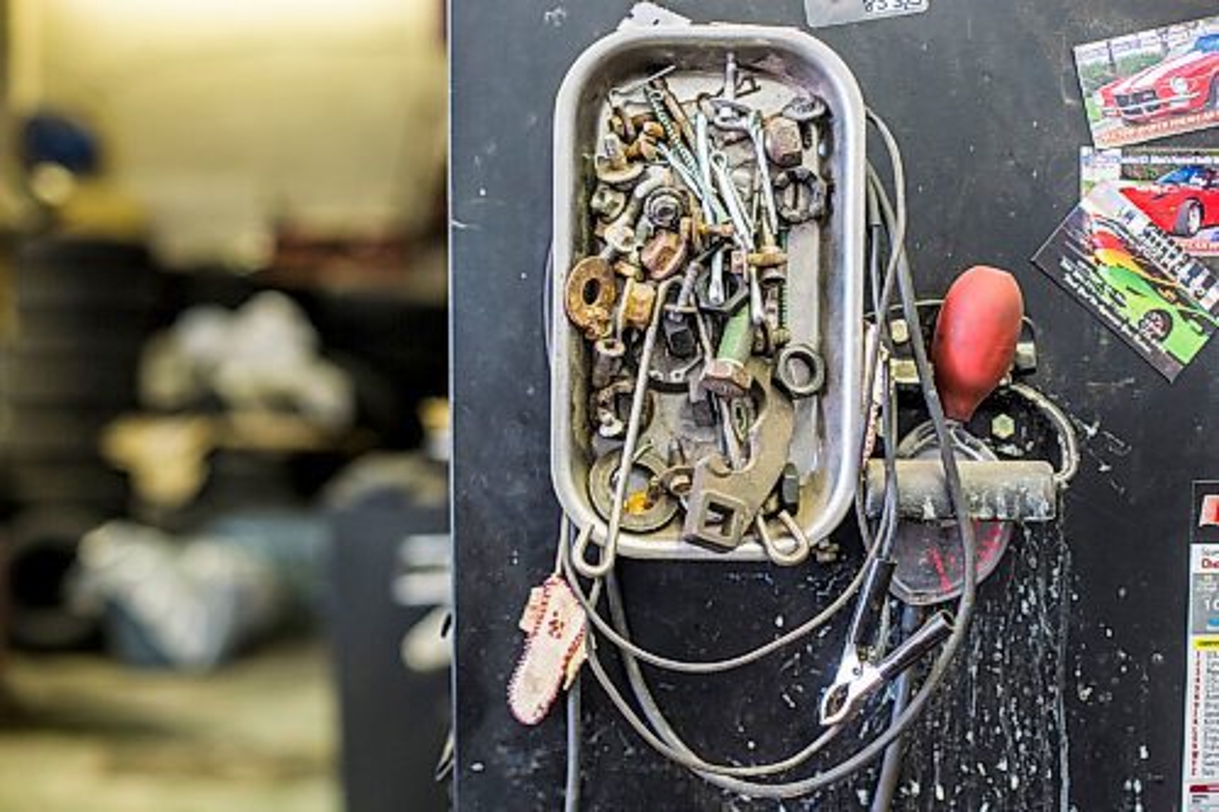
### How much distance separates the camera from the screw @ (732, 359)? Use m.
0.932 m

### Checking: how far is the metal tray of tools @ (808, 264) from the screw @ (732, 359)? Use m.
0.060 m

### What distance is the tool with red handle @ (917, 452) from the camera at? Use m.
0.973 m

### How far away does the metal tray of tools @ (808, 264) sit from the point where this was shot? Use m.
0.951 m

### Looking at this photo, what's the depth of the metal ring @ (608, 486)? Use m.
0.947 m

